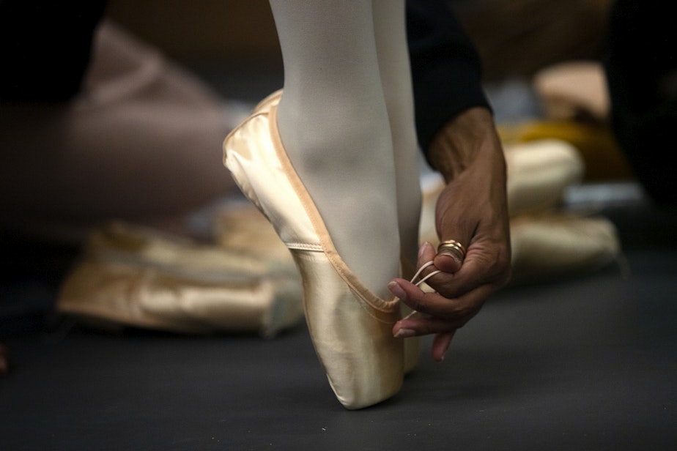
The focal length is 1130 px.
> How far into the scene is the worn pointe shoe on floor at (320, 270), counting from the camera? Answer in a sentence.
The worn pointe shoe on floor at (320, 270) has a depth from the camera of 747 mm.
